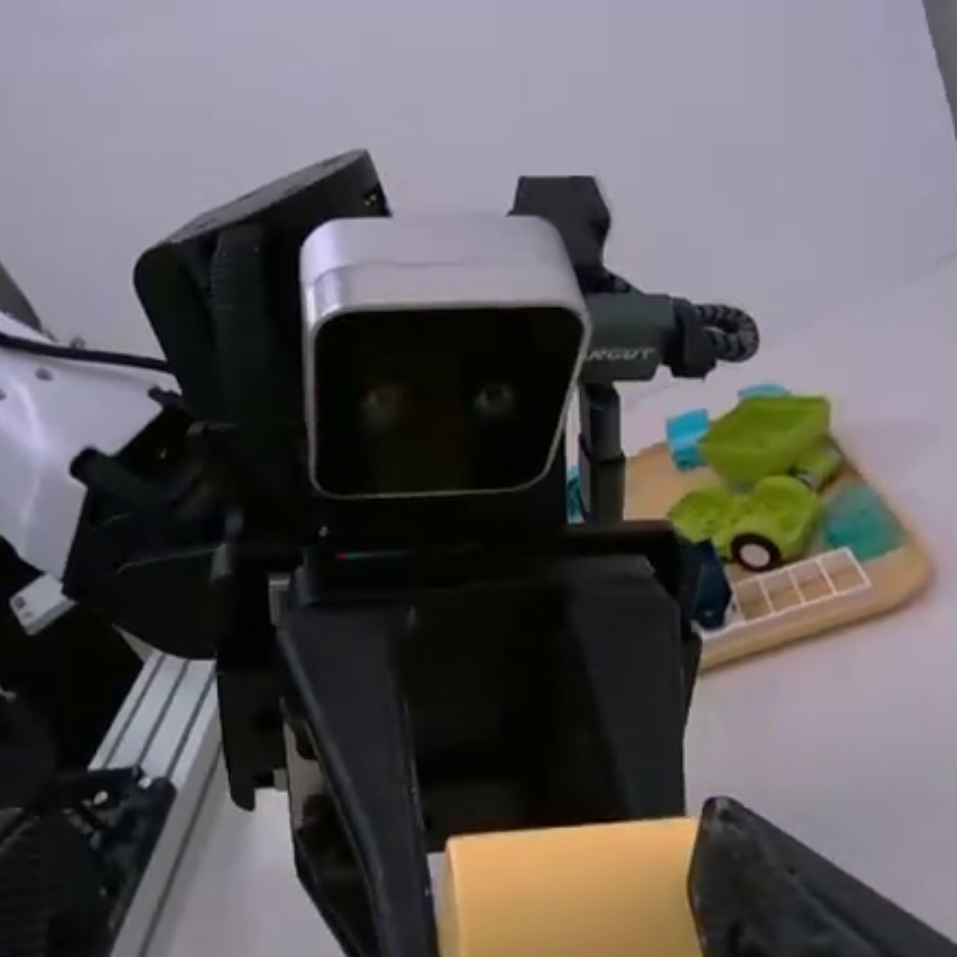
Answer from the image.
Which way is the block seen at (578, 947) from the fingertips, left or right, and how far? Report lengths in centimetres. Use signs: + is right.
2.4
